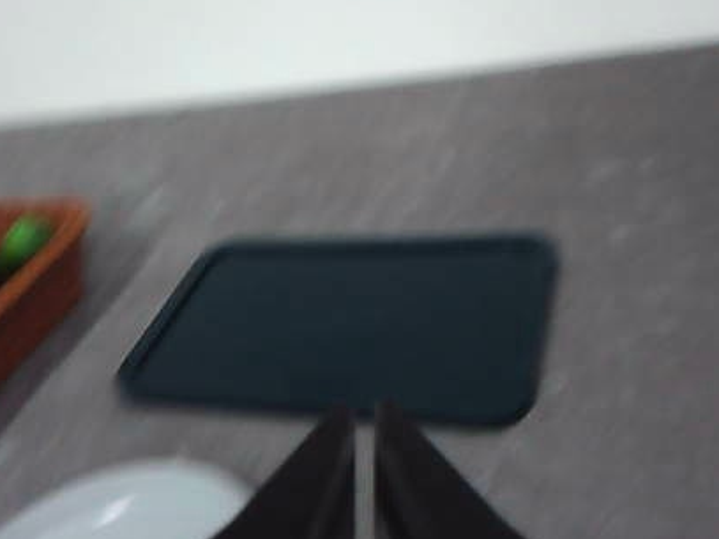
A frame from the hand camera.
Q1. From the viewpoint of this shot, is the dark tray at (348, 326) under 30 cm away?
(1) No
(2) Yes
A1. 1

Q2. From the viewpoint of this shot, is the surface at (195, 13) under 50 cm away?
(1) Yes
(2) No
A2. 2

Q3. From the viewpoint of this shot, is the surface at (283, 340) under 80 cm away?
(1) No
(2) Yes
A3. 2

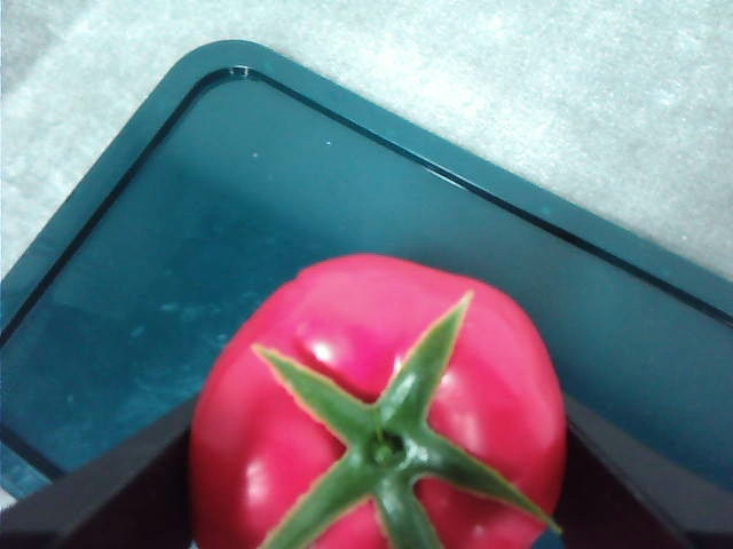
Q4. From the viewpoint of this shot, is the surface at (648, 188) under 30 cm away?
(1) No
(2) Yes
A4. 2

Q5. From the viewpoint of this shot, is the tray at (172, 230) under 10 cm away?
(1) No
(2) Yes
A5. 1

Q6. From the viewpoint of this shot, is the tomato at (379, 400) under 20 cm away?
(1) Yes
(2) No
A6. 1

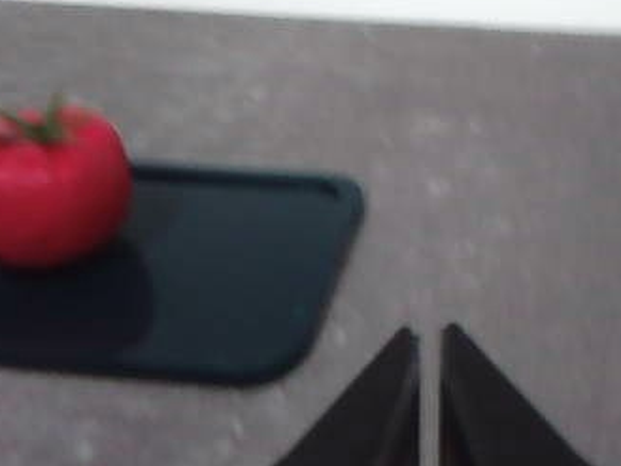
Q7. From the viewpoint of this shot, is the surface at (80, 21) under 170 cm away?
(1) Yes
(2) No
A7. 1

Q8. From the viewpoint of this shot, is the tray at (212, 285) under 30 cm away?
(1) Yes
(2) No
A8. 2

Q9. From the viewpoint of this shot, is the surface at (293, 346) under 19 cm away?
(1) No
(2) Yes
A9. 1

